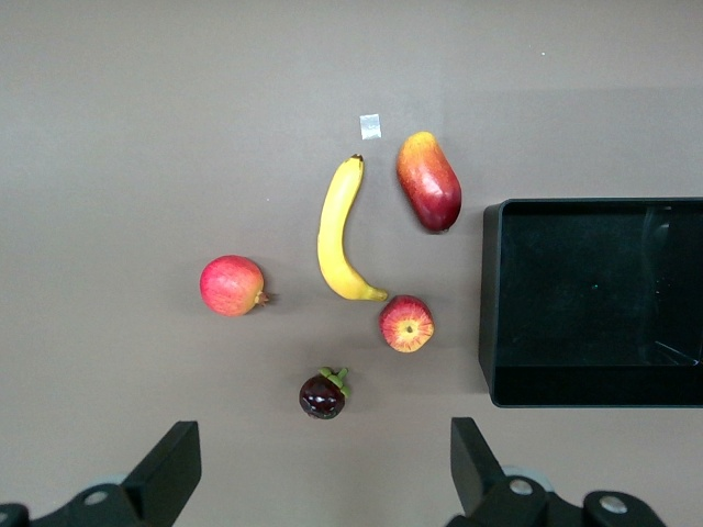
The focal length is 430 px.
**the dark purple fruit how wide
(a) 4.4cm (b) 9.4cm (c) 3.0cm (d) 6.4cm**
d

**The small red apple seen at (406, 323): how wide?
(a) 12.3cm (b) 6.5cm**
b

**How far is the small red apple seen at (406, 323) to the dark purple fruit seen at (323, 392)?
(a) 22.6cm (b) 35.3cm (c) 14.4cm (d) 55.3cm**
c

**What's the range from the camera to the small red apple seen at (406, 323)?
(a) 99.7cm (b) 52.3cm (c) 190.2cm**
b

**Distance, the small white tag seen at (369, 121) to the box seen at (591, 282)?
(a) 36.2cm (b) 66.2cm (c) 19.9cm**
a

